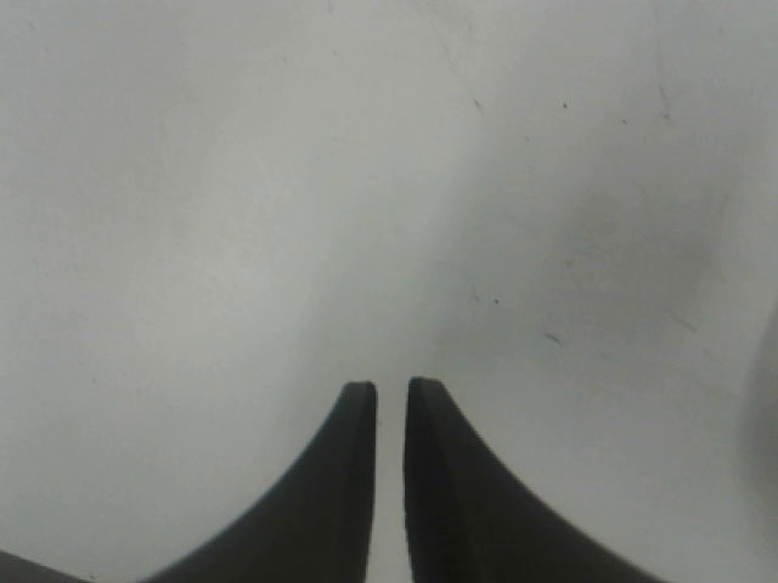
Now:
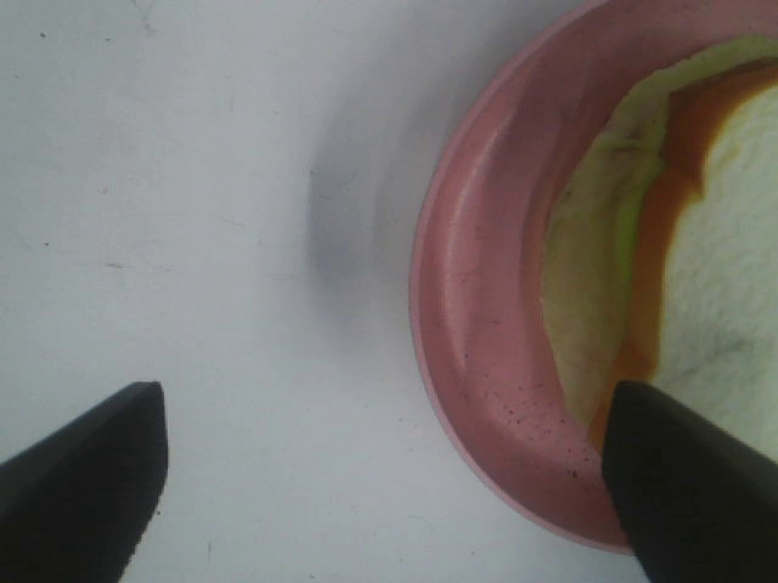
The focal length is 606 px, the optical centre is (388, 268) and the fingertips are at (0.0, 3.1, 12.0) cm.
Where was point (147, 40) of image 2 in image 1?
[663, 130]
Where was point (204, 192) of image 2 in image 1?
[665, 287]
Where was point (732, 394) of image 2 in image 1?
out of view
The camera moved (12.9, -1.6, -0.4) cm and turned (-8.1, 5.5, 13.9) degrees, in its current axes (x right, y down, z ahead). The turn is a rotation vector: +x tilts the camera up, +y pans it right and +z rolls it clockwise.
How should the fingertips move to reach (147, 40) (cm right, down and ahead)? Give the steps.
Match in image 1: (663, 130)
Lens distortion: small
Corrected for the turn = (663, 130) rotated by (8.1, -5.5, -13.9) degrees = (556, -13)
Parallax in x = 556 - 147 = 409 px
Pixels from centre = 556 - 388 = 168 px
Depth = (focal length × move right - pixels from centre × move ahead) / parallax = (606 × 12.9 - 168 × (-0.4)) / 409 = (7817.4 - (-67.2)) / 409 = 7884.6 / 409 = 19.3 cm
Right of the camera = (x - centre x) × depth / focal length = (147 - 388) × 19.3 / 606 = -7.7 cm
Down from the camera = (y - centre y) × depth / focal length = (40 - 268) × 19.3 / 606 = -7.3 cm
From the fingertips = (right, down, depth) - fingertips = (-7.7, -7.3, 19.3) - (0.0, 3.1, 12.0) = (-7.7, -10.4, 7.3) cm
If I closed now, would that point be between the fingertips? no
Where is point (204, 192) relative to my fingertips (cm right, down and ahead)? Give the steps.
Match in image 1: (665, 287)
Lens distortion: small
Corrected for the turn = (665, 287) rotated by (8.1, -5.5, -13.9) degrees = (587, 144)
Parallax in x = 587 - 204 = 383 px
Pixels from centre = 587 - 388 = 199 px
Depth = (focal length × move right - pixels from centre × move ahead) / parallax = (606 × 12.9 - 199 × (-0.4)) / 383 = (7817.4 - (-79.6)) / 383 = 7897 / 383 = 20.6 cm
Right of the camera = (x - centre x) × depth / focal length = (204 - 388) × 20.6 / 606 = -6.3 cm
Down from the camera = (y - centre y) × depth / focal length = (192 - 268) × 20.6 / 606 = -2.6 cm
From the fingertips = (right, down, depth) - fingertips = (-6.3, -2.6, 20.6) - (0.0, 3.1, 12.0) = (-6.3, -5.7, 8.6) cm
If I closed now, would that point be between the fingertips? no
